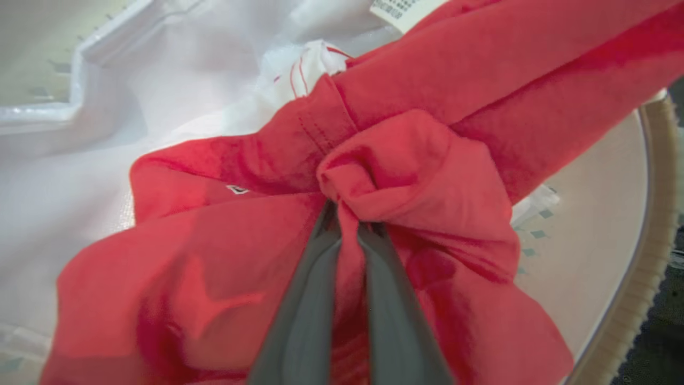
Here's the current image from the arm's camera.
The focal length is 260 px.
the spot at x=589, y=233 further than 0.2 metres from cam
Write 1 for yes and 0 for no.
0
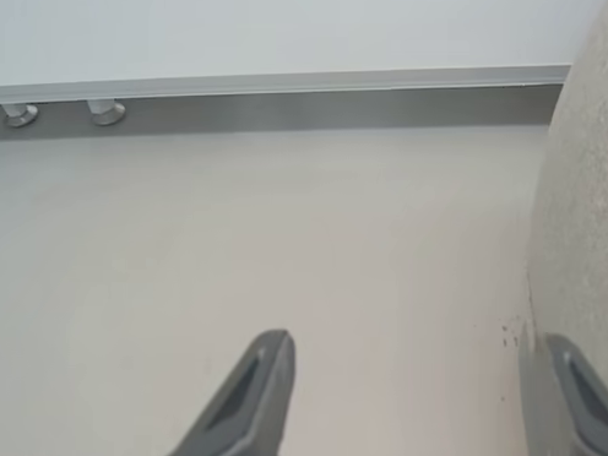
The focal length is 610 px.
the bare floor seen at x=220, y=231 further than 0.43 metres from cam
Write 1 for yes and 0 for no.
1
